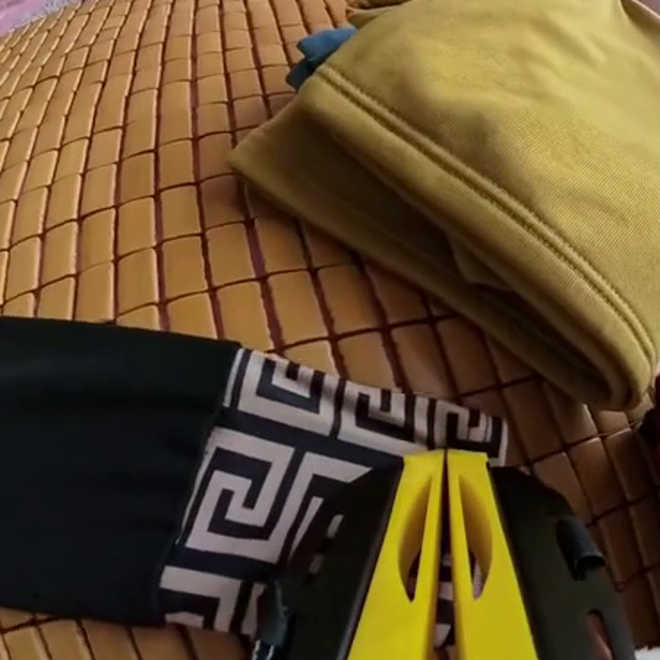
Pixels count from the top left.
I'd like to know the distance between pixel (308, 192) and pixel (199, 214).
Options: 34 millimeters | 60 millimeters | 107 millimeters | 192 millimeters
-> 60 millimeters
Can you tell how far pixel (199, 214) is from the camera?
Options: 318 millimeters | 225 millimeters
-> 225 millimeters
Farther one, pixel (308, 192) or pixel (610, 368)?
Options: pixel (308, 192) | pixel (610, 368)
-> pixel (308, 192)
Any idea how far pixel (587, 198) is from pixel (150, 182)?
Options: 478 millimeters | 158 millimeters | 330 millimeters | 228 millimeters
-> 228 millimeters
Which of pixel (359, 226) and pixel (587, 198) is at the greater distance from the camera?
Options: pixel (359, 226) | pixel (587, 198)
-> pixel (359, 226)
